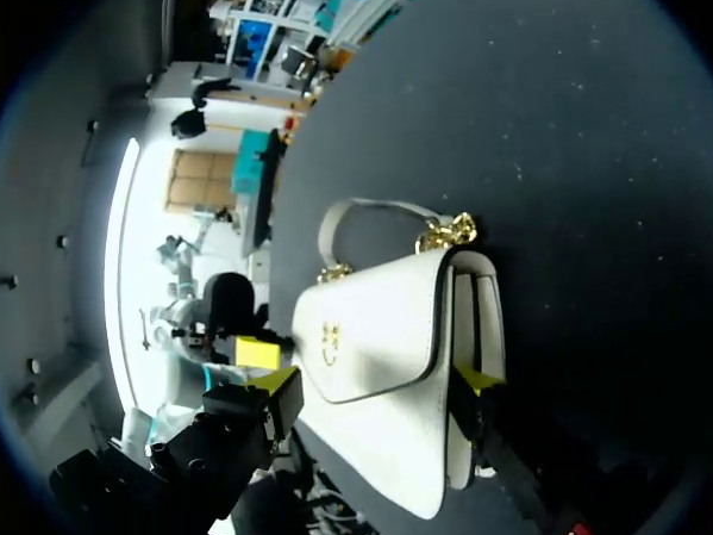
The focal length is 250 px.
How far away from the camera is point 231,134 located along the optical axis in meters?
2.607

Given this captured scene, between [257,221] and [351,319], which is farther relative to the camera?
[257,221]

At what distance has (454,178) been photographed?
14.8cm

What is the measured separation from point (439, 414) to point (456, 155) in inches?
5.88

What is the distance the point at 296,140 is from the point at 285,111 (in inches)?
123.12

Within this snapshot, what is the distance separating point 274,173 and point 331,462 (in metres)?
1.368

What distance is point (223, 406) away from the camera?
0.209ft

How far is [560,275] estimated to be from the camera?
8.7 cm

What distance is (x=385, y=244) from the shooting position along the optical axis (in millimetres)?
211

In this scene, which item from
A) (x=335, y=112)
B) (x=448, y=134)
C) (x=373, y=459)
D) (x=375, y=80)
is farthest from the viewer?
(x=335, y=112)

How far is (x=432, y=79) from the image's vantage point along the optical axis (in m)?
0.163

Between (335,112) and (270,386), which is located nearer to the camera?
(270,386)

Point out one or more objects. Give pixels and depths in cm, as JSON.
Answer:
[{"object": "bag", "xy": [379, 336], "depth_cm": 11.5}]

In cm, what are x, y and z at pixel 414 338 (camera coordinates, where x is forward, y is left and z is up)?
(9.4, -2.2, -2.8)

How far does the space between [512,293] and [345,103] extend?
13.67 inches

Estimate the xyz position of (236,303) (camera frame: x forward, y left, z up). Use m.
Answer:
(0.295, 0.154, -0.044)

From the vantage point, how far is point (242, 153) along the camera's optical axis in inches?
48.05

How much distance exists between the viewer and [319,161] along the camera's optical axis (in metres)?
0.388
